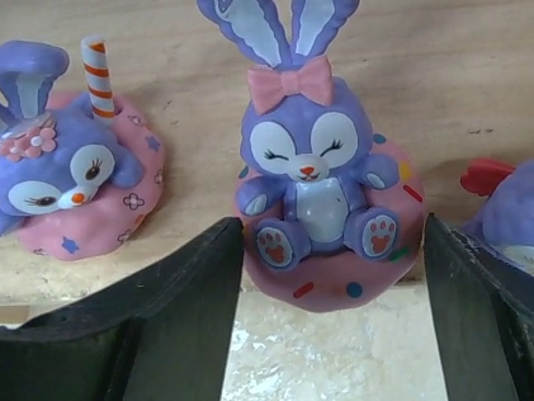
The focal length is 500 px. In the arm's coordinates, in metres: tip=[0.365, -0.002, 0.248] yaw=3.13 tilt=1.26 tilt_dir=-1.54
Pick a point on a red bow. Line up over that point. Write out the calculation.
Red bow: pixel (270, 86)
Going straight down, the gripper lands at: (331, 227)
Offset right in the image ≈ -0.010 m
Offset up in the image ≈ 0.027 m
Image right, in the arm's axes = (cos(yaw), sin(yaw)) = (cos(3.13), sin(3.13)) = (-1.000, 0.012)
Image up, in the arm's axes = (-sin(yaw), cos(yaw)) = (-0.012, -1.000)
Move = offset right × image right + offset up × image up = -0.010 × (-1.000, 0.012) + 0.027 × (-0.012, -1.000) = (0.010, -0.027) m
Goal = tip + move = (0.365, -0.002) + (0.010, -0.027) = (0.375, -0.029) m
Length of the move = √(0.010² + (-0.027)²) = 0.029 m
Lined up before the move (within 0.02 m)? 0.029 ≥ 0.02, so no
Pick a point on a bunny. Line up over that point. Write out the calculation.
Bunny: pixel (51, 156)
Going straight down, the gripper lands at: (331, 227)
Offset right in the image ≈ -0.071 m
Offset up in the image ≈ 0.013 m
Image right, in the arm's axes = (cos(yaw), sin(yaw)) = (cos(3.13), sin(3.13)) = (-1.000, 0.012)
Image up, in the arm's axes = (-sin(yaw), cos(yaw)) = (-0.012, -1.000)
Move = offset right × image right + offset up × image up = -0.071 × (-1.000, 0.012) + 0.013 × (-0.012, -1.000) = (0.071, -0.014) m
Goal = tip + move = (0.365, -0.002) + (0.071, -0.014) = (0.436, -0.016) m
Length of the move = √(0.071² + (-0.014)²) = 0.072 m
Lined up before the move (within 0.02 m)? 0.072 ≥ 0.02, so no
